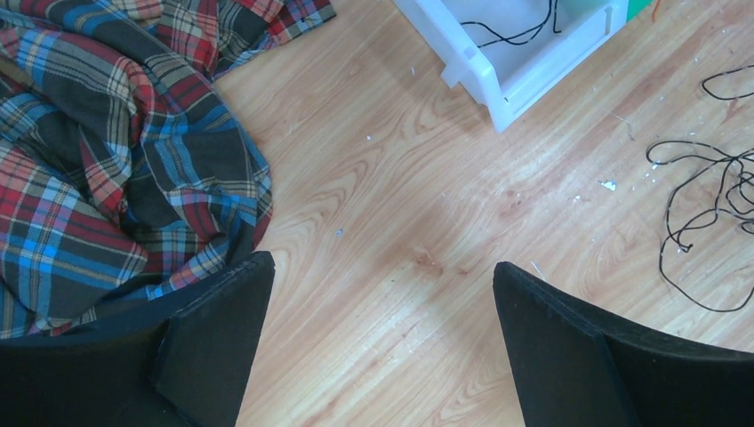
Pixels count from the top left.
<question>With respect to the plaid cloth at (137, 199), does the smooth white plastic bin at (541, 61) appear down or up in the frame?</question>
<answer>up</answer>
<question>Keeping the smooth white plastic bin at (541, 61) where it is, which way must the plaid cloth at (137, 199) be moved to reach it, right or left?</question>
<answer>right</answer>
